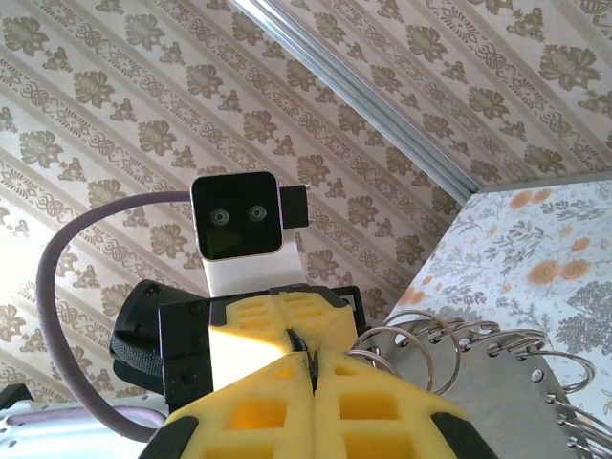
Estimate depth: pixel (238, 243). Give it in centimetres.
18.7
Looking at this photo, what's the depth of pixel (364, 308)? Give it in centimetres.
79.6
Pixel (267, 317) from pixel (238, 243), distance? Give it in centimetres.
6.3
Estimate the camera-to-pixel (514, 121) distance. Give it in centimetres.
57.6
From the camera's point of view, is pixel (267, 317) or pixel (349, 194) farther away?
pixel (349, 194)
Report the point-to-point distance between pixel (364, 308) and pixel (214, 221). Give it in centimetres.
65.8
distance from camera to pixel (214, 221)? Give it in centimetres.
18.3
